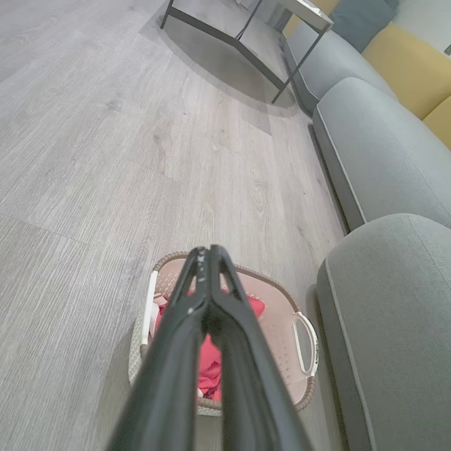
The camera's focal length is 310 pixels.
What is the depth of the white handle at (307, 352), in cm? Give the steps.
Actual size ≈ 10.6 cm
Edge pixels: (301, 312), (312, 376)
Size in pixels = √((312 - 301)² + (376 - 312)²) = 65 px
Depth = focal length × actual size / size in pixels = 310 × 10.6 / 65 = 50.6 cm
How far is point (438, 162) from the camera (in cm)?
107.8
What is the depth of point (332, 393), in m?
0.67
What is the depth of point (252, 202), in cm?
100.8
